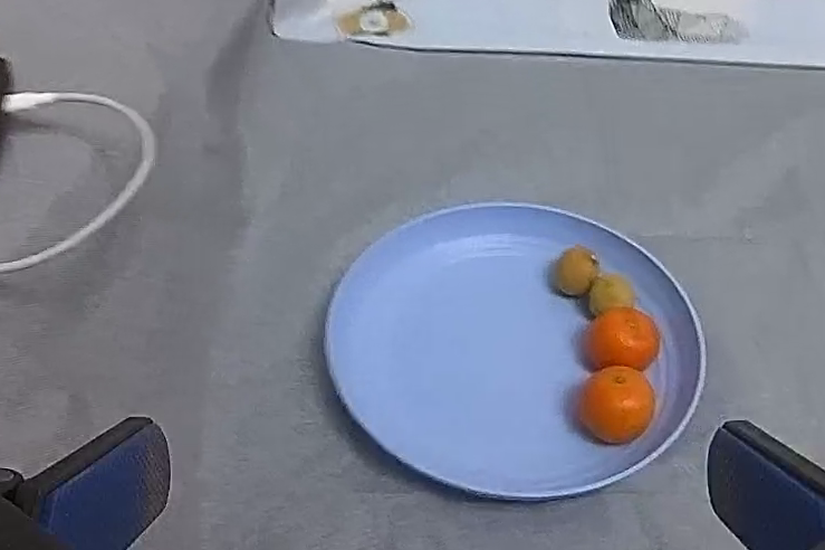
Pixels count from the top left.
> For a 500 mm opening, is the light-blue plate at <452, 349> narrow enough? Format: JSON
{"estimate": true}
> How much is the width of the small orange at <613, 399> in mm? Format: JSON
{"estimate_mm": 37}
